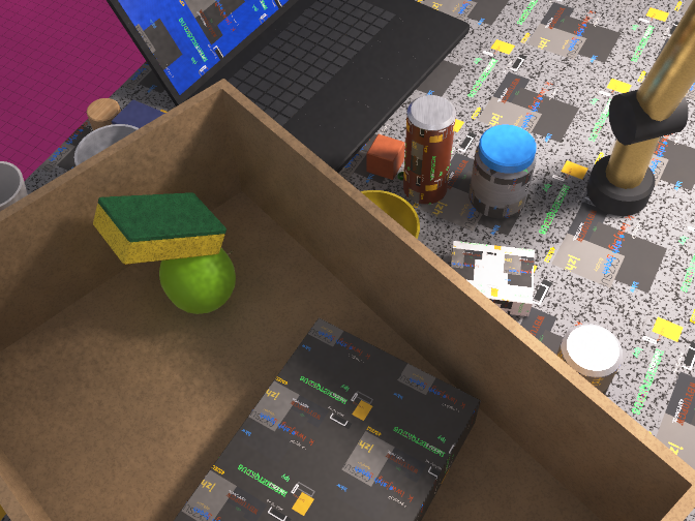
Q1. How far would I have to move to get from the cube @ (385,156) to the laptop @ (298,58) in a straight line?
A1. The cube @ (385,156) and the laptop @ (298,58) are 9.1 inches apart.

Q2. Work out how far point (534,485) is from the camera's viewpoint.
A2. Along the camera's viewing axis, point (534,485) is 31.1 inches out.

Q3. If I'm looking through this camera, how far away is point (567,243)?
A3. In camera coordinates, point (567,243) has a depth of 37.6 inches.

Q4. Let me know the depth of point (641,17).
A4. Relative to the camera, point (641,17) sits at a depth of 46.4 inches.

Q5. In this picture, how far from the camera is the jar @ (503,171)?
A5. The camera is separated from the jar @ (503,171) by 35.7 inches.

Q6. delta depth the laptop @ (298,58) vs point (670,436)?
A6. Behind point (670,436), at a greater camera distance, sits the laptop @ (298,58), by 12.1 inches.

